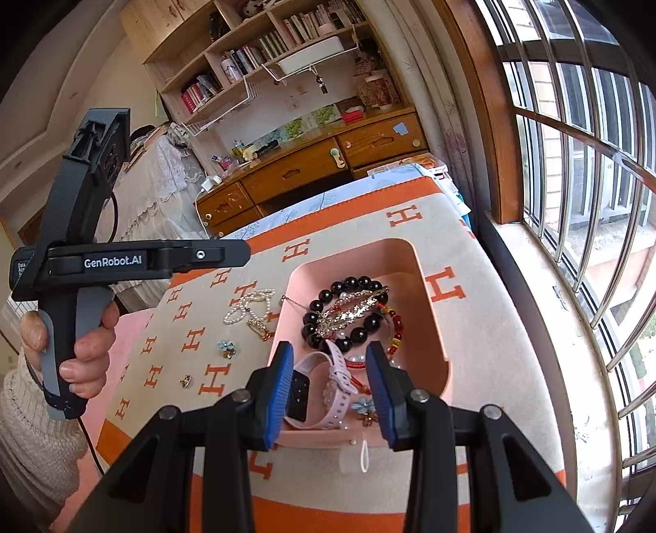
Is the gap between the camera and the blue flower clip at [363, 406] smaller than 200 millimetres? (yes/no)
Answer:
Yes
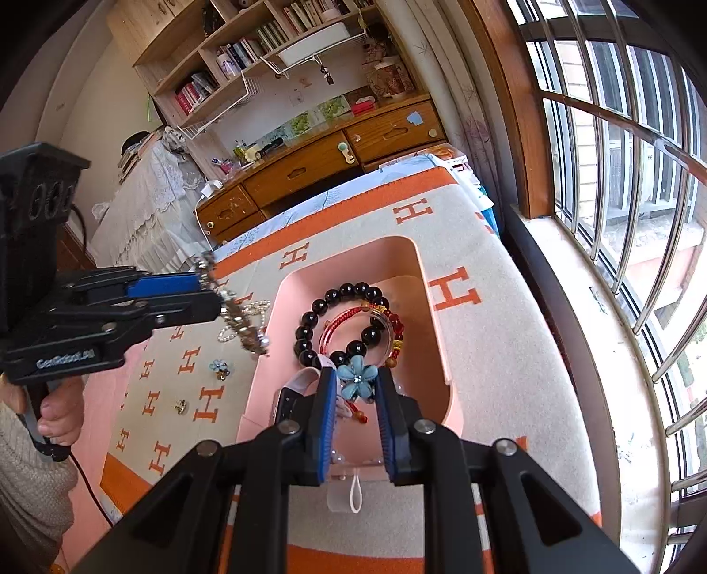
Is the gap between the camera and the blue flower clip at [355, 377] smaller than 150 millimetres? (yes/no)
Answer:
Yes
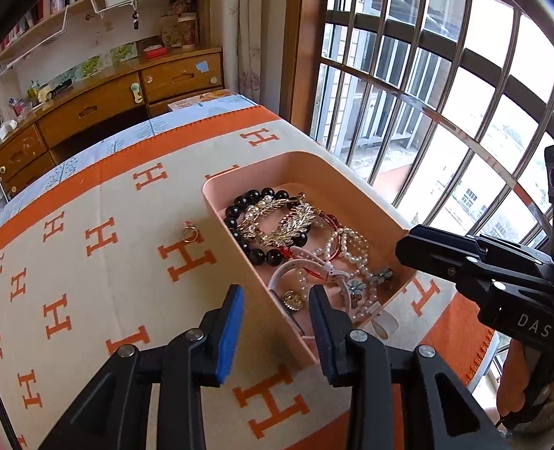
Is the gap between the camera and the pink plastic box at [348, 199] smaller than 400 millimetres? (yes/no)
Answer:
Yes
